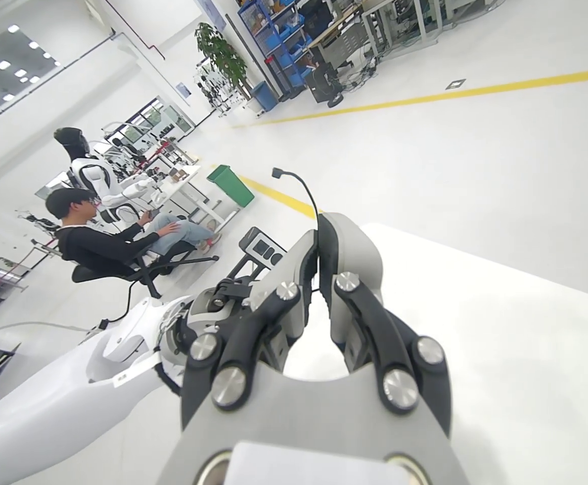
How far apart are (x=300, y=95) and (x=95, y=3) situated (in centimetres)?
418.1

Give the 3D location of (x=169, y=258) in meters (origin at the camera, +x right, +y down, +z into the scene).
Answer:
(-1.115, 0.132, 2.204)

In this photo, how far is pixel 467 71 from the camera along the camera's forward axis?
174.8 centimetres

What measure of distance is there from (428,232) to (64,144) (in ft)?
9.598

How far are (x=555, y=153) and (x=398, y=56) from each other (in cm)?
283.6

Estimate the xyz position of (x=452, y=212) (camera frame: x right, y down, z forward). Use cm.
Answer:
(86.4, -16.5, 112.8)

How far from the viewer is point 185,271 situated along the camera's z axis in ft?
8.317

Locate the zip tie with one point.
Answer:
[306,185]

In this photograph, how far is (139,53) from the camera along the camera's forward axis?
197.78 inches

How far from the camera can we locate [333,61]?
3.267m

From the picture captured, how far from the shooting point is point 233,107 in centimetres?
588.7

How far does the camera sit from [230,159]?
13.893 ft

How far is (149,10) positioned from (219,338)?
7.312m

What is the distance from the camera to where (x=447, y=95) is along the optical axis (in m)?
1.729

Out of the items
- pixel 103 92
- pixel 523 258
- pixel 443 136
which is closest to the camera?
pixel 523 258

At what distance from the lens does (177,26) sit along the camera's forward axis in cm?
490.6

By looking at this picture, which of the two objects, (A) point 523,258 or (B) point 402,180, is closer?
(A) point 523,258

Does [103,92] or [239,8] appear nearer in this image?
[239,8]
